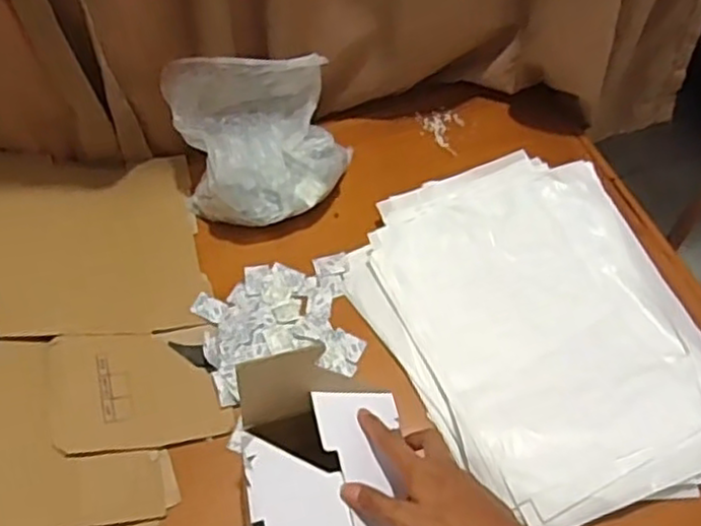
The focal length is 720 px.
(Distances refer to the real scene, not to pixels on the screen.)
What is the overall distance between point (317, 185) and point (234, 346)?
0.228 metres

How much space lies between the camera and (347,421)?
64.7 cm

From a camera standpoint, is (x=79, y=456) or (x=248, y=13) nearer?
(x=79, y=456)

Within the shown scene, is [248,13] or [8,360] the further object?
[248,13]

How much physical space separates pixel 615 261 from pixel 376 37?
403 mm

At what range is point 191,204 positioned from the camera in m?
0.930

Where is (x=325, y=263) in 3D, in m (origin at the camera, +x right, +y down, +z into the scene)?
(-0.032, 0.001, 0.893)

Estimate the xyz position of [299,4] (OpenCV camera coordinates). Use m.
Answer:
(-0.060, -0.303, 0.848)

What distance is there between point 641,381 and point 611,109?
0.535 m

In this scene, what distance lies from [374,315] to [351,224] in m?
0.142

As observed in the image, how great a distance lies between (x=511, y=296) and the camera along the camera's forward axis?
2.690 ft

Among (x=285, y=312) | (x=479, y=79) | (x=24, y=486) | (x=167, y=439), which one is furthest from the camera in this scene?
(x=479, y=79)

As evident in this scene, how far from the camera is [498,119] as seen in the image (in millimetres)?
1023

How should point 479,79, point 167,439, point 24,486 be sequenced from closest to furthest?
point 24,486, point 167,439, point 479,79

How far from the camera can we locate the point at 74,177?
91.9cm

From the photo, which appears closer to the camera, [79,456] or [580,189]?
[79,456]

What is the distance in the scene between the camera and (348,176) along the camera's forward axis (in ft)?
3.191

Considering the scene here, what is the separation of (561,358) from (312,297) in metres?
0.289

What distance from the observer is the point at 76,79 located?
30.65 inches

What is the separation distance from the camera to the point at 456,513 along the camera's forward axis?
0.534m

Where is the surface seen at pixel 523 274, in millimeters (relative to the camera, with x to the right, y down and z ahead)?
(199, 14, 839)

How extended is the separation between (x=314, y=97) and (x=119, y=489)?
52.1 cm

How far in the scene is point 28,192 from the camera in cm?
86.5
